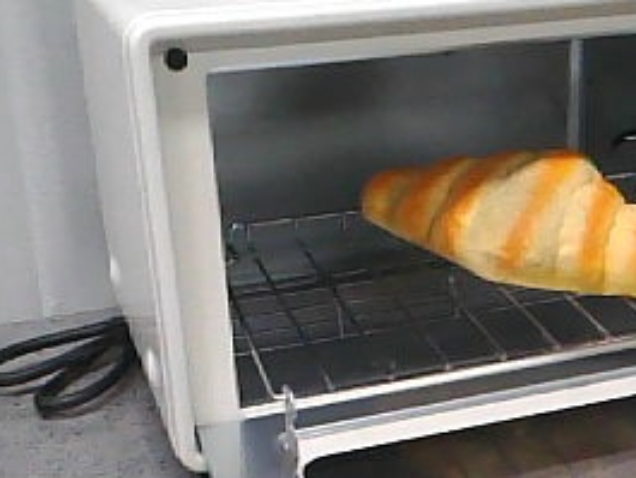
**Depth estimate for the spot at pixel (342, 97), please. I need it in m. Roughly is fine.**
0.64

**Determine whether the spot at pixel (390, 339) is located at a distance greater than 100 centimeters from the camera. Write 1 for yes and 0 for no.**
0

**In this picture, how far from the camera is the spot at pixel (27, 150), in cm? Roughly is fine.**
68

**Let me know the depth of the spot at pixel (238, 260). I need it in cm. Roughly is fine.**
64

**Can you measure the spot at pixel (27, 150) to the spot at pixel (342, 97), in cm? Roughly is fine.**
18

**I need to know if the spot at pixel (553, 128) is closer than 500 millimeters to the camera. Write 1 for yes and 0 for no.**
0

